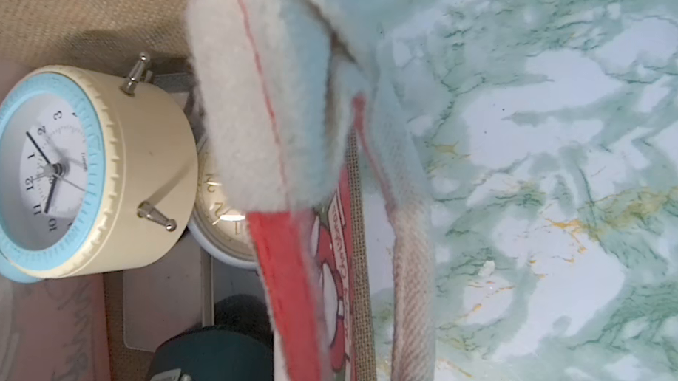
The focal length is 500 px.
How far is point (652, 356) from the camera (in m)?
0.275
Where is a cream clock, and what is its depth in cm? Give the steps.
Position in the image: (89, 159)
Edge pixels: (72, 67), (100, 270)
Apparent size = √((100 - 72)² + (270 - 67)²) = 205 px
Actual size ≈ 7.4 cm
Distance = focal length · actual size / apparent size = 500 · 7.4 / 205 = 18.0 cm
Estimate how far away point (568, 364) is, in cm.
28.3
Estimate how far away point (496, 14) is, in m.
0.293
